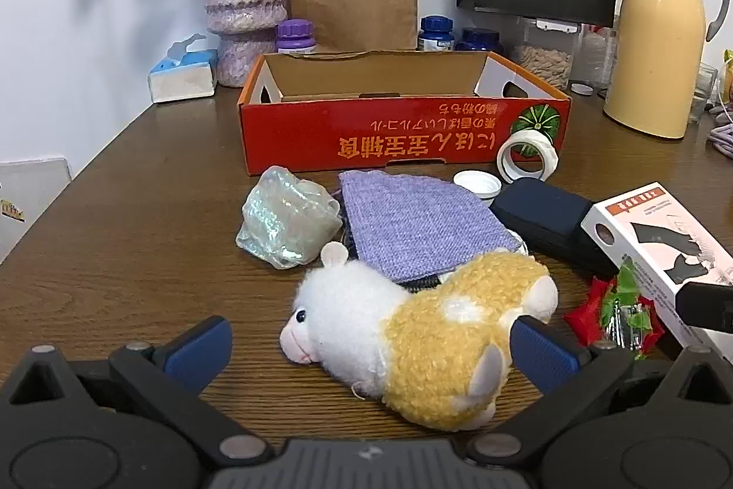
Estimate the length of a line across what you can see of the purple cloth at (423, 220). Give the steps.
Real size ~ 9.8 cm
Endpoints: (351, 232), (490, 209)
Size in pixels = sqrt((490 - 351)**2 + (232 - 209)**2) = 141 px
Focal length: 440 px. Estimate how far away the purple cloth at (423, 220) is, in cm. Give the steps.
Distance from the camera = focal length * real size / size in pixels = 440 * 9.8 / 141 = 30.6 cm
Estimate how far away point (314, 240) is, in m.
0.277
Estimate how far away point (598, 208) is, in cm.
25.2
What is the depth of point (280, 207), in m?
0.266
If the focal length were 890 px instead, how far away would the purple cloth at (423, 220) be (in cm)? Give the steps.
Distance from the camera = focal length * real size / size in pixels = 890 * 9.8 / 141 = 61.9 cm
